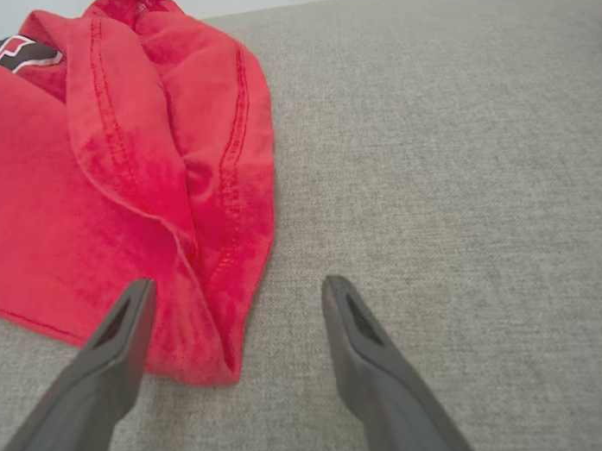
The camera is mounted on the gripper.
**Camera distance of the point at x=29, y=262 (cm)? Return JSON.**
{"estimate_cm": 14.5}

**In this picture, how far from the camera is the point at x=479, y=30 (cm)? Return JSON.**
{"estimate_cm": 25.7}

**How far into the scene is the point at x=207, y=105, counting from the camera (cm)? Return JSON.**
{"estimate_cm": 19.5}

